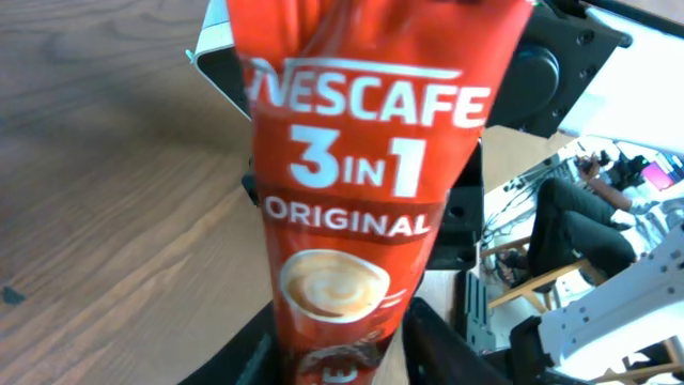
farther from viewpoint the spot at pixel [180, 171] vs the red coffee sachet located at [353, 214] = the spot at pixel [180, 171]
